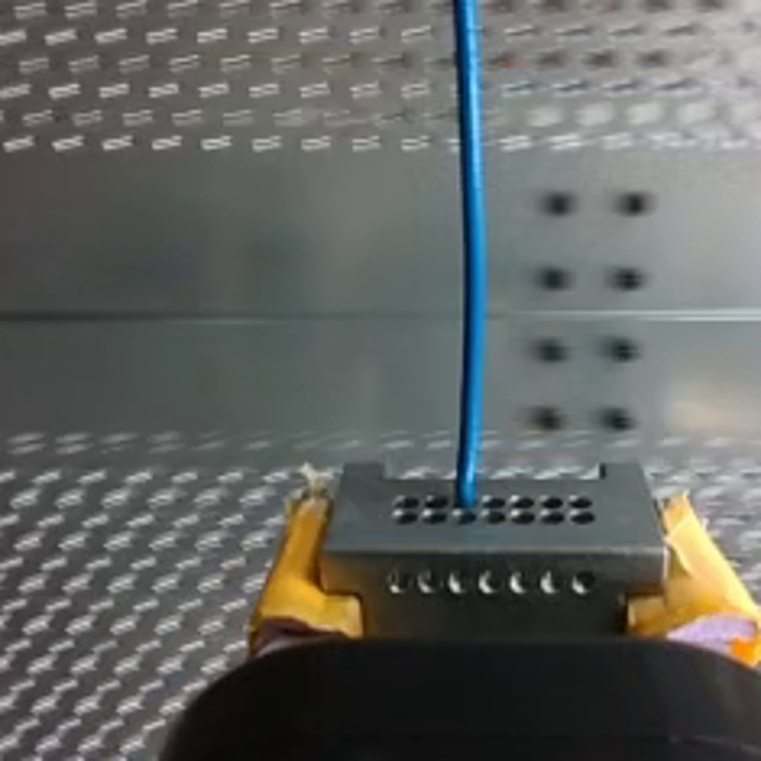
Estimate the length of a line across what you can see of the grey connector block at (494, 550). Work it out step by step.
Actual size ≈ 4.1 cm
Edge pixels: (325, 550), (665, 550)
Apparent size = 665 − 325 = 340 px
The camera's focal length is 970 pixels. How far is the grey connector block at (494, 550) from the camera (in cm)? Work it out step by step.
Distance from the camera = focal length × actual size ÷ apparent size = 970 × 4.1 ÷ 340 = 11.7 cm
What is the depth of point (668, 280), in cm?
40.3
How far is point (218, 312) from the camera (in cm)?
40.9
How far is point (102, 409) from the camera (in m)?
0.421
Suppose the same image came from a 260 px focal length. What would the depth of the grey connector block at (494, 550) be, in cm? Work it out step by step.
Distance from the camera = focal length × actual size ÷ apparent size = 260 × 4.1 ÷ 340 = 3.1 cm
